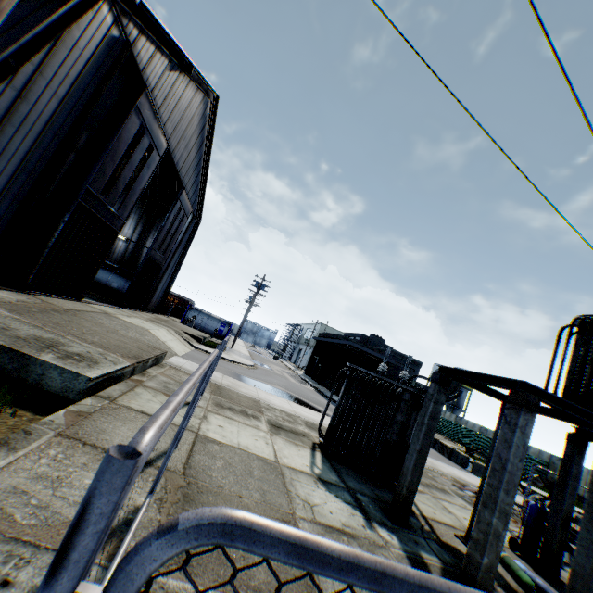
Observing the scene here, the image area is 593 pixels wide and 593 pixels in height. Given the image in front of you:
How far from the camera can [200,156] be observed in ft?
80.5

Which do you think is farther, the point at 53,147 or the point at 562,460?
the point at 53,147

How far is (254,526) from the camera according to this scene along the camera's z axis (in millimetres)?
645

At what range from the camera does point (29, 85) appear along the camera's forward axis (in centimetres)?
880

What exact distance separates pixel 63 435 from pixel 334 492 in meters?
5.52

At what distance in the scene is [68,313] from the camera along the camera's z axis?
11469 millimetres

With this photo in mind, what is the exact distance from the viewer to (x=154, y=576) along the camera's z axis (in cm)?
62

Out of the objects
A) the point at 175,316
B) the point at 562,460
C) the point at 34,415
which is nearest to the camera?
the point at 34,415

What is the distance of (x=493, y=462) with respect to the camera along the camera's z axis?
512 cm

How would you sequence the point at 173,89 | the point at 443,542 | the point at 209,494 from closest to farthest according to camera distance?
1. the point at 209,494
2. the point at 443,542
3. the point at 173,89

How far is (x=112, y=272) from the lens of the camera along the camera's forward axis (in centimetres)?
2820

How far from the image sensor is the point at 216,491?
484 cm

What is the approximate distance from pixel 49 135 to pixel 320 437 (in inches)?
547

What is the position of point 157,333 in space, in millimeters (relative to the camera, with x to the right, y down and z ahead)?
(-8322, 2199, 17812)

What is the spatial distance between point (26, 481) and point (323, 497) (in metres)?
5.16

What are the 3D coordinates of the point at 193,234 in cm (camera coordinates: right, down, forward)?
(-1116, -666, 3203)

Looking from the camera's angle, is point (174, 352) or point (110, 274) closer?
point (174, 352)

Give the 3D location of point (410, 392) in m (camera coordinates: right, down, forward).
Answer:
(3.58, 3.02, 9.34)

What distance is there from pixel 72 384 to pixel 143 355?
13.2 feet

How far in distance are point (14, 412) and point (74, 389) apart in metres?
1.11

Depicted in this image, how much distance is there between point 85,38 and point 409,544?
16840 millimetres

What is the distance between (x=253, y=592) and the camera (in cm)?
324

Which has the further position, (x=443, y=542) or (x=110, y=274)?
(x=110, y=274)
